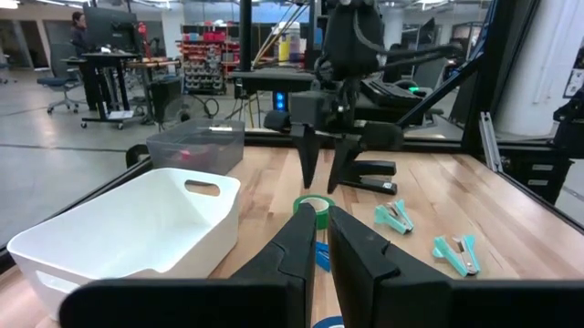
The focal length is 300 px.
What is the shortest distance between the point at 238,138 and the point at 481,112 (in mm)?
566

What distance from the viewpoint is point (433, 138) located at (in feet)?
2.489

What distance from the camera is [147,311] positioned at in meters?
0.036

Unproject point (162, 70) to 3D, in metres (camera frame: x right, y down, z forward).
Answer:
(-1.592, -1.169, 3.550)

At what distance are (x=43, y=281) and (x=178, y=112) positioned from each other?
327.9cm

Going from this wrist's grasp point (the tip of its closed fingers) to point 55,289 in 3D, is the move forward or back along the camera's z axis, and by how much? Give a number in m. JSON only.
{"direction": "forward", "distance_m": 0.134}

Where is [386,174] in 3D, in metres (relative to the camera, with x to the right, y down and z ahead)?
(0.173, 0.014, 0.556)

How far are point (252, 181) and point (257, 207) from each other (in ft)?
0.306

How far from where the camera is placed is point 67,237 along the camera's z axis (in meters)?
0.293

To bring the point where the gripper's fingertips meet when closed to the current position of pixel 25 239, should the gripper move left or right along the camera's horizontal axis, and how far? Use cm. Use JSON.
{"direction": "left", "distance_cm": 24.7}

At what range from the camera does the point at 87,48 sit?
2787 millimetres

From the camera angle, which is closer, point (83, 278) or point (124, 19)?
point (83, 278)

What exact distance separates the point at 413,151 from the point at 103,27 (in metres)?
3.186

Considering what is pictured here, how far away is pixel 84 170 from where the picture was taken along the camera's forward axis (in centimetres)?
232.2

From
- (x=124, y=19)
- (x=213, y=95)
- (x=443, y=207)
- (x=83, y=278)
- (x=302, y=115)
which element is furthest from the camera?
(x=213, y=95)

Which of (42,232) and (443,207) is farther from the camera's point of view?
(443,207)

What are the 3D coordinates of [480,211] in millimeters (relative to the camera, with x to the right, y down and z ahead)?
(303, 73, 479)

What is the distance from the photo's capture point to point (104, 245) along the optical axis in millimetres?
325

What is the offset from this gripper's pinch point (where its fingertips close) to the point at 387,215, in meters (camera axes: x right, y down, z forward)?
(0.131, 0.055, 0.340)

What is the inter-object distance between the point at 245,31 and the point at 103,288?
3.523 feet

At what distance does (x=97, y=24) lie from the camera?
2709 millimetres

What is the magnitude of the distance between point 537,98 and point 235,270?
3755 millimetres

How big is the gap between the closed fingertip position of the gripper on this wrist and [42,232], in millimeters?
292

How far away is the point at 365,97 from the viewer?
833mm

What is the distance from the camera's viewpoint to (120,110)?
3363 millimetres

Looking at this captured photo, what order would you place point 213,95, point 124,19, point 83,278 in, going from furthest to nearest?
point 213,95, point 124,19, point 83,278

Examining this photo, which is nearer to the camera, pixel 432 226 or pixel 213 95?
pixel 432 226
